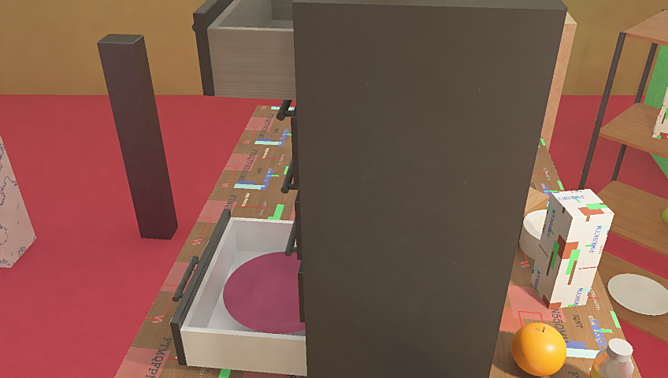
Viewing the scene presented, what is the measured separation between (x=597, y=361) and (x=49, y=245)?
220.6 cm

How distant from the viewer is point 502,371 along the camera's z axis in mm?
877

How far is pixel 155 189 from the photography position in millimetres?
2280

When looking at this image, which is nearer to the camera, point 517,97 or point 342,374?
point 517,97

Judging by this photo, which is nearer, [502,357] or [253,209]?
[502,357]

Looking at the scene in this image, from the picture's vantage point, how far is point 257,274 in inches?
40.04

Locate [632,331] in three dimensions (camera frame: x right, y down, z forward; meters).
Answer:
(1.019, 0.485, 1.987)

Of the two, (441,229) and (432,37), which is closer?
(432,37)

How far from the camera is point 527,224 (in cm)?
111.1

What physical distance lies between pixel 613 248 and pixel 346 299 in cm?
199.1

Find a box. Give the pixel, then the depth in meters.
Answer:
(570,247), 0.916 meters

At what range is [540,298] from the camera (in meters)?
1.008

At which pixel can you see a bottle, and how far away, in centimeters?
(613, 361), 78.1 centimeters

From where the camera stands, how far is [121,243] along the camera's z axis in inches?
94.37

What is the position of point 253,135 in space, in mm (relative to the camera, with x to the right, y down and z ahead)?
(-211, -141, 1526)

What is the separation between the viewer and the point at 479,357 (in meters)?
0.750

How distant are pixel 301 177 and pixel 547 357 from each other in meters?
0.466

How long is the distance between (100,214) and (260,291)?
5.989 feet

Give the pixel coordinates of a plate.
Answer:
(265, 294)

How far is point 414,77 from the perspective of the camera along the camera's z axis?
557 mm
